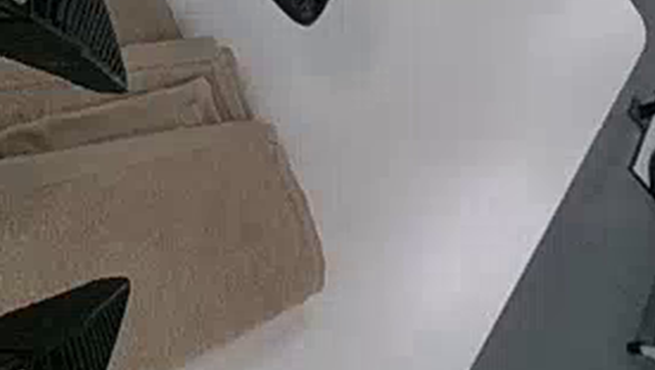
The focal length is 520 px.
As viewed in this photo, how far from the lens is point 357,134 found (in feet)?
1.29

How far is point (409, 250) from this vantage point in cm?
39.2

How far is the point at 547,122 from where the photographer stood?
487mm

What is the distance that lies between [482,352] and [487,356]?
18 mm

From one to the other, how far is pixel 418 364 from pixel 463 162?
166 mm

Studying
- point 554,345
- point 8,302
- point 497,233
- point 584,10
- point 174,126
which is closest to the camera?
point 8,302

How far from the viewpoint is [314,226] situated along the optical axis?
13.16 inches

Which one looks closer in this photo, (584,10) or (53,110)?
(53,110)

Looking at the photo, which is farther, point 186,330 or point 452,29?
point 452,29

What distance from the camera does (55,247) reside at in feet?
0.88

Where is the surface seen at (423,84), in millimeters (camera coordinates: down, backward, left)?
(-84, -430, -80)

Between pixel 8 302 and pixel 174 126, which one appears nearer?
pixel 8 302

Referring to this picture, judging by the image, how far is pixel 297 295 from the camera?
32.0cm

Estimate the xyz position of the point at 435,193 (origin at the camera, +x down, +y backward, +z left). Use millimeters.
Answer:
(7, -414, -86)

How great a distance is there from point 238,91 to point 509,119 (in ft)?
0.85

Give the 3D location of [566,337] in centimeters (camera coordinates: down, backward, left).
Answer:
(45.9, -155.4, -71.4)

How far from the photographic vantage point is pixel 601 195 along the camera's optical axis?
5.777ft

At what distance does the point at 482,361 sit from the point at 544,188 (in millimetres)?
1070

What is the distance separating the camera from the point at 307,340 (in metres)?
0.34

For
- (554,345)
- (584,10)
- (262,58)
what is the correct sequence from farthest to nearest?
1. (554,345)
2. (584,10)
3. (262,58)

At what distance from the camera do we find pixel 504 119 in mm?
463

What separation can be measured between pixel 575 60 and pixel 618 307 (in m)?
1.45

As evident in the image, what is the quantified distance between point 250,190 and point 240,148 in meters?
0.03
